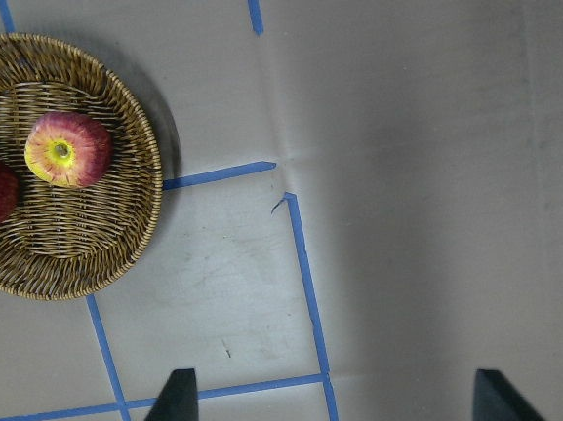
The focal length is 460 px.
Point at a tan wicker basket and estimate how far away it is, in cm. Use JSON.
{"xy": [67, 243], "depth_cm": 47.3}
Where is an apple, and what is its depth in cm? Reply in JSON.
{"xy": [67, 153], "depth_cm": 39.2}
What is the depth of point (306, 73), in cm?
43.0
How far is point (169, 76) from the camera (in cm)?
43.8
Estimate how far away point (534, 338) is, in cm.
48.0
